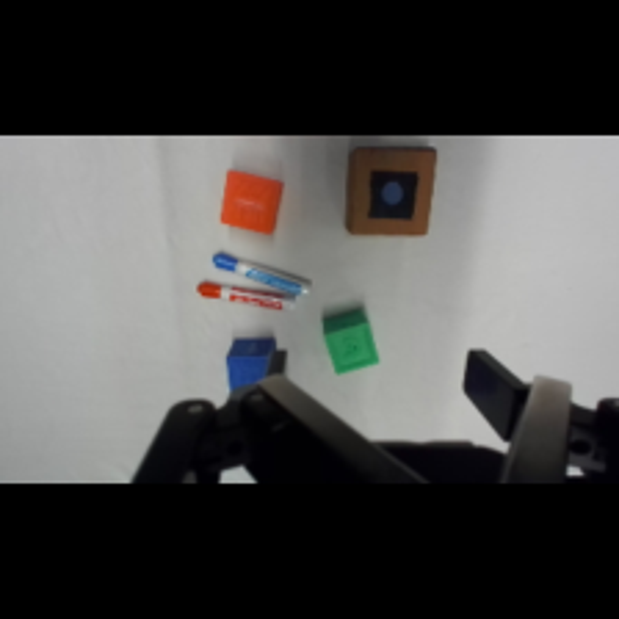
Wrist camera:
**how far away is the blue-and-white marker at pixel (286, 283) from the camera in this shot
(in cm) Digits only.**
42

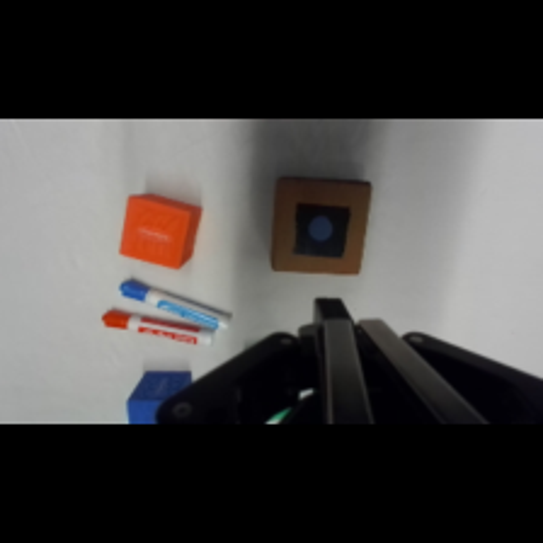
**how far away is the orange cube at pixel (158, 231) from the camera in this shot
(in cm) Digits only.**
27

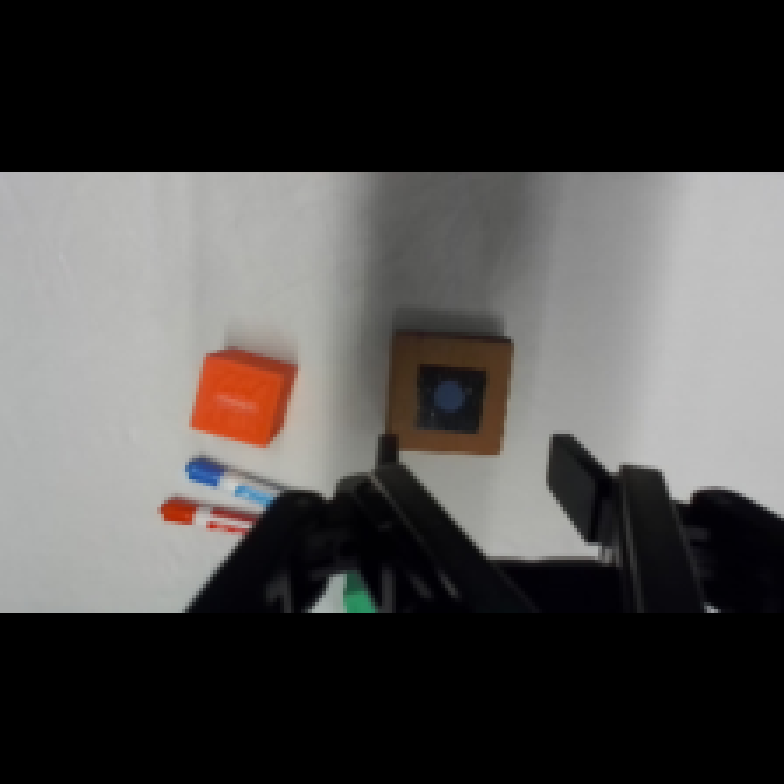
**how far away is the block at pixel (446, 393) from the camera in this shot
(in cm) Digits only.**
32

